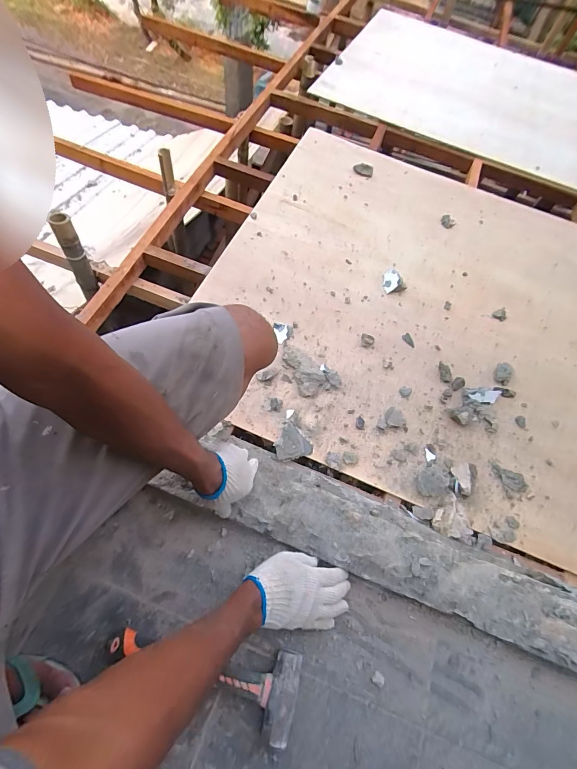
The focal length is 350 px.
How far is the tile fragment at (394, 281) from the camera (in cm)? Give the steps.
Opposite edges: (386, 271), (397, 293)
Physical size ≈ 7.3 cm
Apparent size = √((397 - 386)² + (293 - 271)²) = 25 px
Depth = focal length · physical size / apparent size = 350 · 7.3 / 25 = 102.2 cm
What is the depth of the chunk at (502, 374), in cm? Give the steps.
Opposite edges: (503, 362), (503, 386)
Physical size ≈ 6.4 cm
Apparent size = 386 - 362 = 24 px
Depth = focal length · physical size / apparent size = 350 · 6.4 / 24 = 93.3 cm
